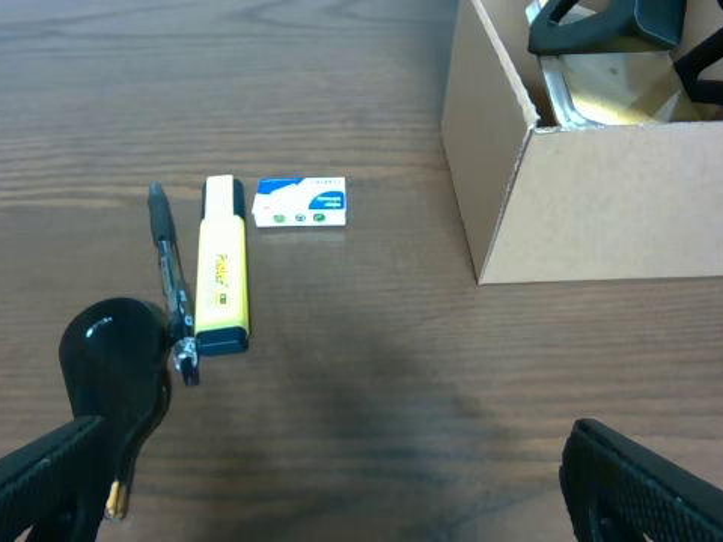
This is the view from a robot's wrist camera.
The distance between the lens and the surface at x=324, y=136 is 0.339 m.
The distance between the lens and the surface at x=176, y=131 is 0.342 m.
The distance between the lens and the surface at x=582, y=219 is 0.222 m.
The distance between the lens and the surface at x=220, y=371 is 0.228 m.
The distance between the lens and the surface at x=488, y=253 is 0.241 m.
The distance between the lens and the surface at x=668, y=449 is 0.210 m.
